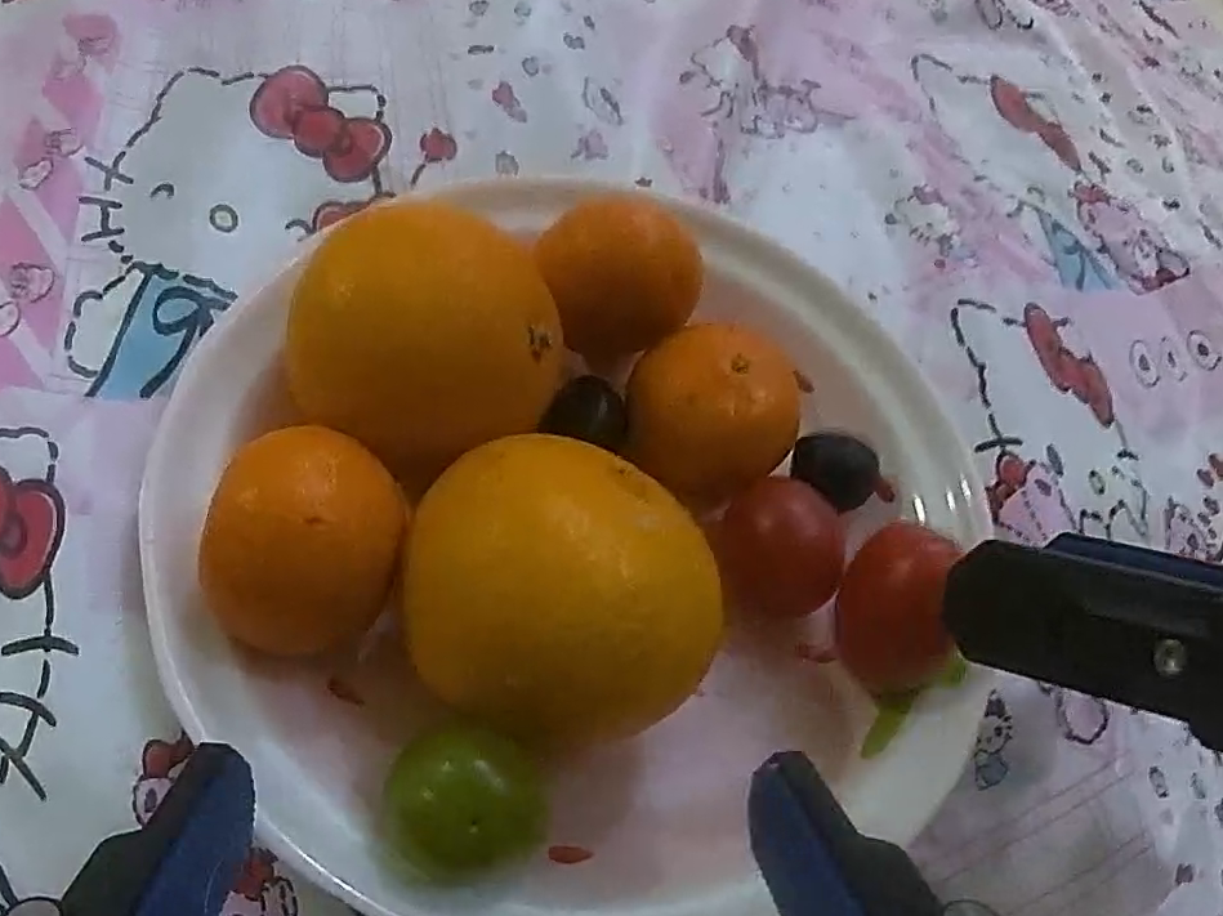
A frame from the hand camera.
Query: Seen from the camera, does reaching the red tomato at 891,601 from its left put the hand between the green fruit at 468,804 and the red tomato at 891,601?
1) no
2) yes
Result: 2)
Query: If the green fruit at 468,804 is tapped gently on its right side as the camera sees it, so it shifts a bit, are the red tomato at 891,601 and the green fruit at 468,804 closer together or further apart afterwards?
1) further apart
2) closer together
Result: 1)
